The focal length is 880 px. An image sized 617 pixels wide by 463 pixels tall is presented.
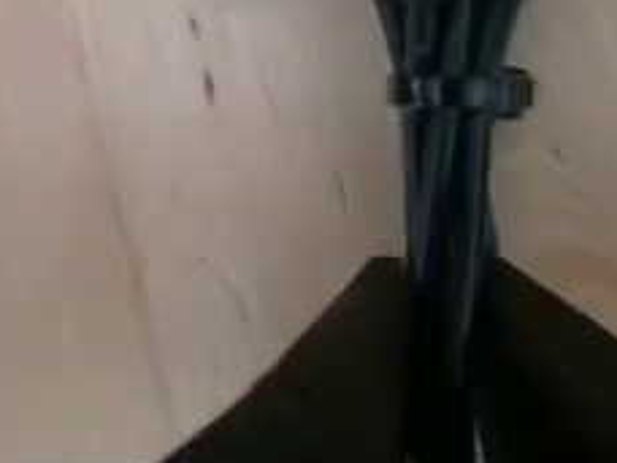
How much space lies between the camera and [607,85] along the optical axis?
0.334ft

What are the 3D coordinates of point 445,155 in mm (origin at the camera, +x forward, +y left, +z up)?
(91, -14, 8)

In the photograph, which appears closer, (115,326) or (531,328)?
(531,328)

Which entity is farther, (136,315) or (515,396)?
(136,315)

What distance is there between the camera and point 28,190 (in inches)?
4.57

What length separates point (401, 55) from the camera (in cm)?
9.3

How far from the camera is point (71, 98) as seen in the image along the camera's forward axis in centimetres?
11.3

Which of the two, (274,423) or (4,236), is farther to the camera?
(4,236)

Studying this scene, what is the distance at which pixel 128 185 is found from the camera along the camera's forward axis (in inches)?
4.50

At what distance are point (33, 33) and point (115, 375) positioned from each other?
46 millimetres

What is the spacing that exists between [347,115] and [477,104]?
0.021 m

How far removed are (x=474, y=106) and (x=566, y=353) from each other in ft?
0.089

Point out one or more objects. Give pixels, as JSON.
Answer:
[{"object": "small tie", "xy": [450, 90]}]

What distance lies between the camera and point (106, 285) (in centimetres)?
11.8

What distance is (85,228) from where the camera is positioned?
0.116 metres

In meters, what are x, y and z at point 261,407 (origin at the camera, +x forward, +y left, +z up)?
(0.070, 0.004, -0.013)

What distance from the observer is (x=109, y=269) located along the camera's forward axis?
0.117m

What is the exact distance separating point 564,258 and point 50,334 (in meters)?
0.068
